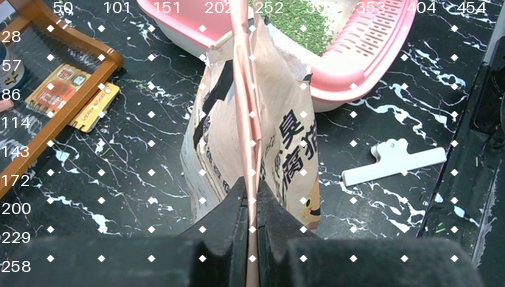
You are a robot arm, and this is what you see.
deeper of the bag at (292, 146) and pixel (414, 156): pixel (414, 156)
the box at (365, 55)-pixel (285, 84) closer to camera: pixel (285, 84)
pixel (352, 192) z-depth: 39.1 centimeters
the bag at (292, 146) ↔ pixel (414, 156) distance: 26.4 centimeters
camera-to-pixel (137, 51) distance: 47.7 centimeters
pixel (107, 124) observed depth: 42.4 centimeters
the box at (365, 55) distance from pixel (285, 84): 21.6 centimeters
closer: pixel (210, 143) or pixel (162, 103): pixel (210, 143)
